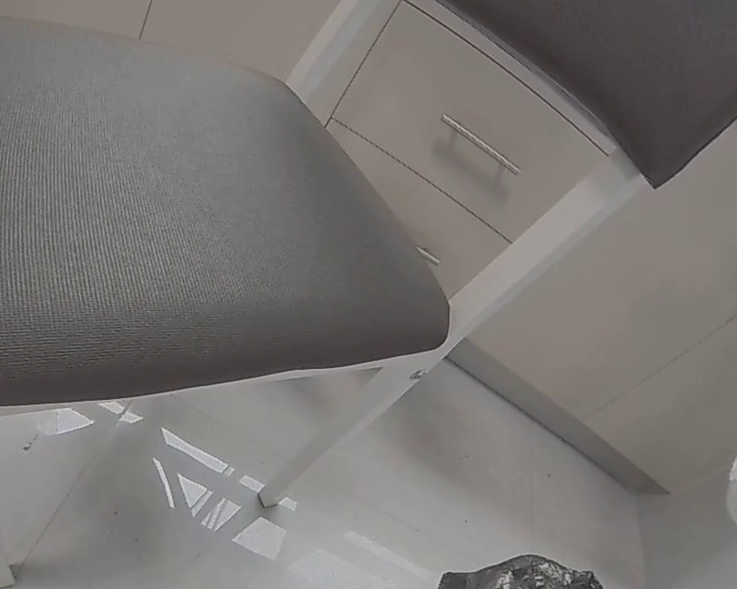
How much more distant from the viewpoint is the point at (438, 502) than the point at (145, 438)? ~21.8 cm
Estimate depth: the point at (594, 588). ~49.1 cm
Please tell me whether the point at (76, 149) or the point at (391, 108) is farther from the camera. The point at (391, 108)
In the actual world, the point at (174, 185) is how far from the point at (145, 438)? ~46.0 cm
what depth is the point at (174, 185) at ~26.3 cm
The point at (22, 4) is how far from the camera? ~72.9 cm
